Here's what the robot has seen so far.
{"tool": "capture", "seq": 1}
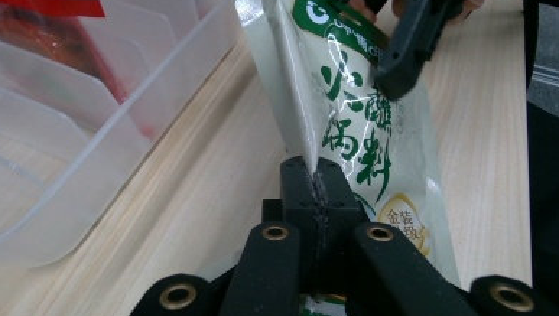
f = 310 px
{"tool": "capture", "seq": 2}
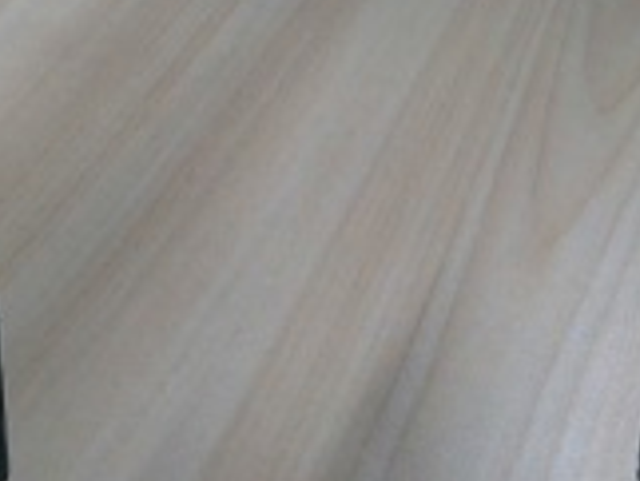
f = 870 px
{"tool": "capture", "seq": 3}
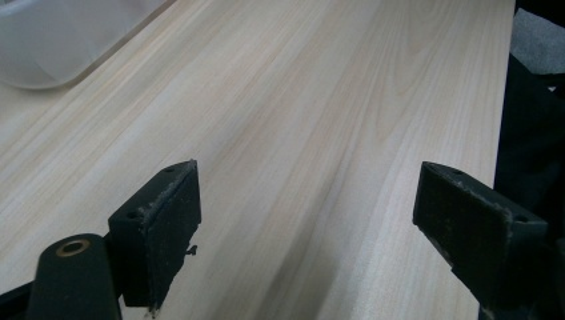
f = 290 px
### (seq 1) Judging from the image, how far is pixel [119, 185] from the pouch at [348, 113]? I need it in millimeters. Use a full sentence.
The 3D distance between pixel [119, 185] and the pouch at [348, 113] comes to 133 millimetres.

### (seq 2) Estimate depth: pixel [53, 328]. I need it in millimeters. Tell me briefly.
Along the camera's viewing axis, pixel [53, 328] is 144 millimetres out.

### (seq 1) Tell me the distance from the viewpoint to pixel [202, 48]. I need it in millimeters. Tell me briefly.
The picture puts pixel [202, 48] at a depth of 206 millimetres.

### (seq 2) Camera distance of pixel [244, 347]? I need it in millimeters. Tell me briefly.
The camera depth at pixel [244, 347] is 150 millimetres.

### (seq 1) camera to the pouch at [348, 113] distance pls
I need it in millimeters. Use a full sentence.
The range from the camera to the pouch at [348, 113] is 124 millimetres.

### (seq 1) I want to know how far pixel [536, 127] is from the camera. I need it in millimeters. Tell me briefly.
Along the camera's viewing axis, pixel [536, 127] is 289 millimetres out.

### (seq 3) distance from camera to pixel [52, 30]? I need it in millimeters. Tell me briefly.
Looking through the camera, pixel [52, 30] is about 120 millimetres away.

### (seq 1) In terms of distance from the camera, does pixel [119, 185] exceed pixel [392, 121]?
yep

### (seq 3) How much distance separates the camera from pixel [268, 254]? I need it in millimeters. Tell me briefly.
Measured from the camera, pixel [268, 254] is 130 millimetres away.

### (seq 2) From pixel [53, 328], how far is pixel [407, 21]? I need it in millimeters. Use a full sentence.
The segment joining pixel [53, 328] and pixel [407, 21] has a length of 105 millimetres.

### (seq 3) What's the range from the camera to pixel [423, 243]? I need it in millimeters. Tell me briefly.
Judging by eye, pixel [423, 243] is 143 millimetres from the camera.

